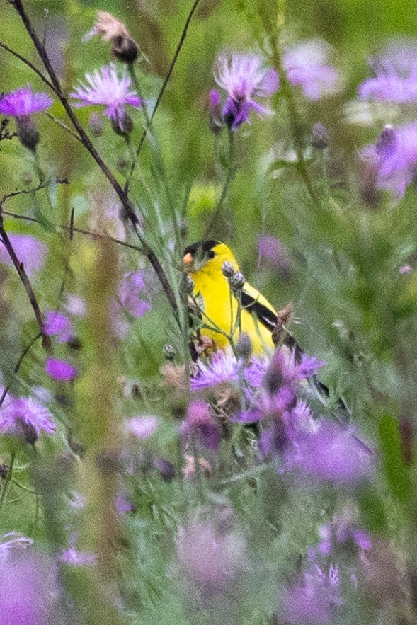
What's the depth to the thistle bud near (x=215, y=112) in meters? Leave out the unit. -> 0.629
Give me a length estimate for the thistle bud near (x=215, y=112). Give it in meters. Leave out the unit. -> 0.020
